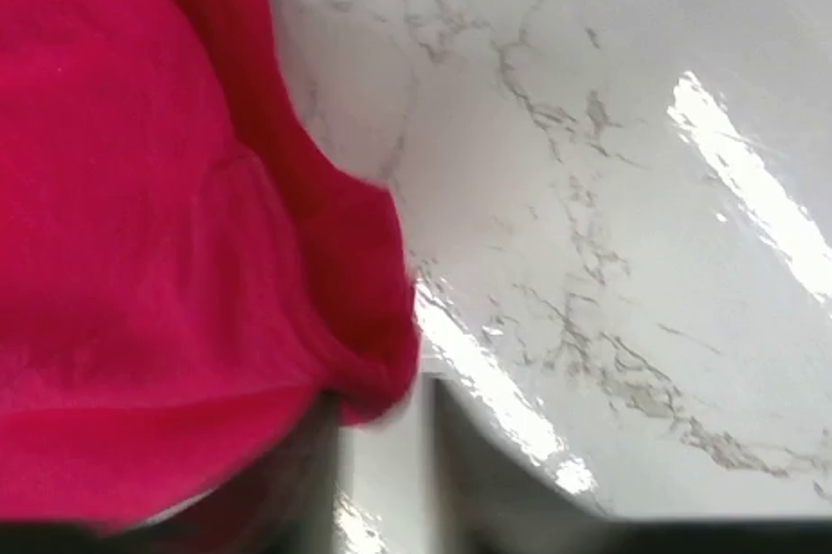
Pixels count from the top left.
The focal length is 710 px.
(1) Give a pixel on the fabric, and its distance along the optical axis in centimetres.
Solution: (36, 186), 26.7 cm
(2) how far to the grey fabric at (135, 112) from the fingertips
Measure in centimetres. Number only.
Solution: Can't see any grey fabric.
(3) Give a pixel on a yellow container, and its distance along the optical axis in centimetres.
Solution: Not in frame.
